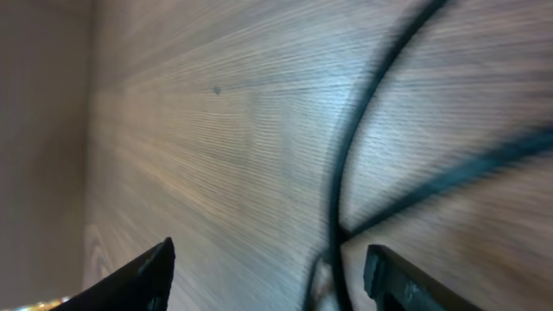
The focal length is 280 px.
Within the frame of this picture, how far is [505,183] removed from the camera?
0.293ft

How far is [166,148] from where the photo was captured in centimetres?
29.5

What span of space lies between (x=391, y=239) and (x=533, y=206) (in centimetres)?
4.8

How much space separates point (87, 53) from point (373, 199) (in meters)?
0.728

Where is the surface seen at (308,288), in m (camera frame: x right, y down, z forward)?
(0.019, 0.072, 0.150)

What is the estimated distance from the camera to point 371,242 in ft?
0.406

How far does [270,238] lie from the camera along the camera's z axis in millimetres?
173

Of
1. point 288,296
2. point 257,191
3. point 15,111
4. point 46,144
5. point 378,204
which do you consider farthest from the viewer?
point 46,144

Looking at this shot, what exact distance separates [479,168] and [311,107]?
0.263 ft

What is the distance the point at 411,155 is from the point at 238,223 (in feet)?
0.419

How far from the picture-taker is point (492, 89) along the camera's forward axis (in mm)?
92

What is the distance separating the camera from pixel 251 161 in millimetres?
188

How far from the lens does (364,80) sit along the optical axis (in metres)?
0.127

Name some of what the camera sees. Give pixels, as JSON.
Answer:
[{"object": "cable", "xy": [336, 189]}]

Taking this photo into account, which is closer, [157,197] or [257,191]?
[257,191]

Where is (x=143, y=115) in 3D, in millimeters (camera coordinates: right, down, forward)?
(-161, -49, 347)

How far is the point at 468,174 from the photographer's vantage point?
0.097 m
